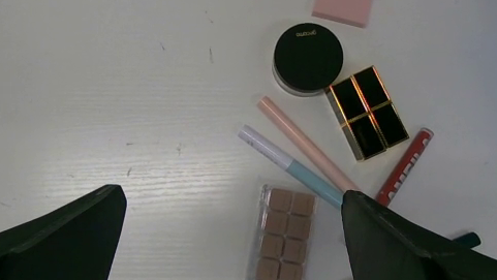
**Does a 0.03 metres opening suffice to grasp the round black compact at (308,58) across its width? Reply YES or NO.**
NO

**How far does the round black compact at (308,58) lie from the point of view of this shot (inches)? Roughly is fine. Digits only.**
14

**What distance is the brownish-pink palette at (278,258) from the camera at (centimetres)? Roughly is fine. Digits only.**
36

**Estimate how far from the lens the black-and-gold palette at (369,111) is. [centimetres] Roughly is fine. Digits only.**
36

